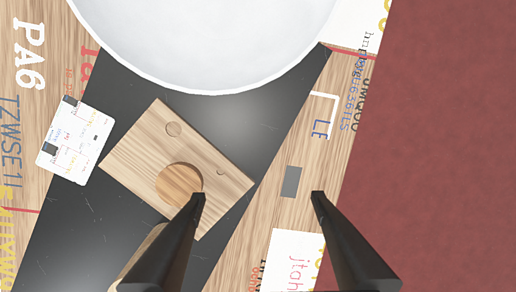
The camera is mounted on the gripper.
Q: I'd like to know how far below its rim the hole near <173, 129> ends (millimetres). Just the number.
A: 3
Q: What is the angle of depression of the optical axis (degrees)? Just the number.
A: 78
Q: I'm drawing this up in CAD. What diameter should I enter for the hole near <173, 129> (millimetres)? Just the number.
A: 17
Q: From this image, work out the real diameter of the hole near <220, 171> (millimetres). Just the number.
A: 9
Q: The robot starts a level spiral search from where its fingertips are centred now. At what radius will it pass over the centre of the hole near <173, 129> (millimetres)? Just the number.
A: 96
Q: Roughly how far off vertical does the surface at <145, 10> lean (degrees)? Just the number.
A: 44
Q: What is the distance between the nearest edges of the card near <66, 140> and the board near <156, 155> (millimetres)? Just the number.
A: 7
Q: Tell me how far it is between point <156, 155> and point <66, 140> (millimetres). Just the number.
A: 97
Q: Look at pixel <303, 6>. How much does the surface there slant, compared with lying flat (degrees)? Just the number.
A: 57
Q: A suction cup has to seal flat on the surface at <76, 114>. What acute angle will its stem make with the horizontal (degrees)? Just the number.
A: 90
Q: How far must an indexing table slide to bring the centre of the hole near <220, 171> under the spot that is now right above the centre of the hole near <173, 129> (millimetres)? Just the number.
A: 67
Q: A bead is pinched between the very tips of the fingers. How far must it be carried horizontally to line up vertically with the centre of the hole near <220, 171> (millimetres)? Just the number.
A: 37
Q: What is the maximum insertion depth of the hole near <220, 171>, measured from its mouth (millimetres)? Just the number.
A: 4
